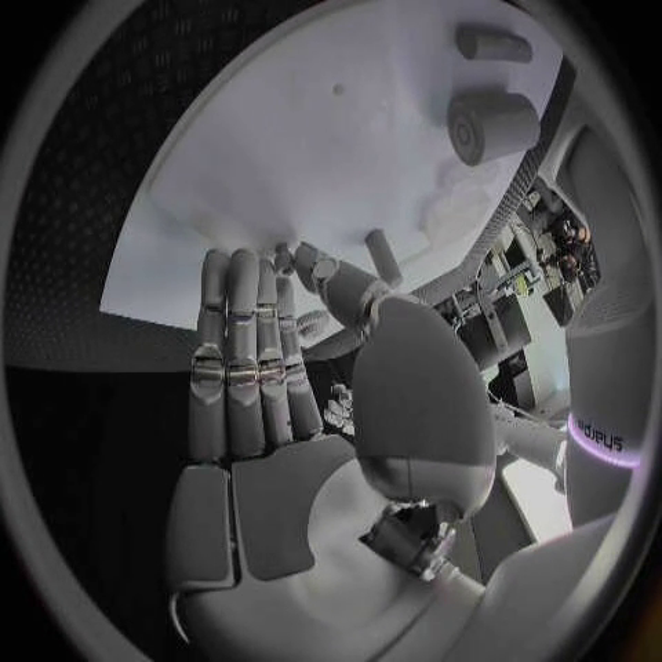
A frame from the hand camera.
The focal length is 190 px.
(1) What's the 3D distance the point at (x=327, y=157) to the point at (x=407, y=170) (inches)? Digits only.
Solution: 2.3
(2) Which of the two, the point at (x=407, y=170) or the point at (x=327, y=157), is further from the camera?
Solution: point at (x=407, y=170)
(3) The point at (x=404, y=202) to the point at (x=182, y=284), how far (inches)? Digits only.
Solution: 6.9
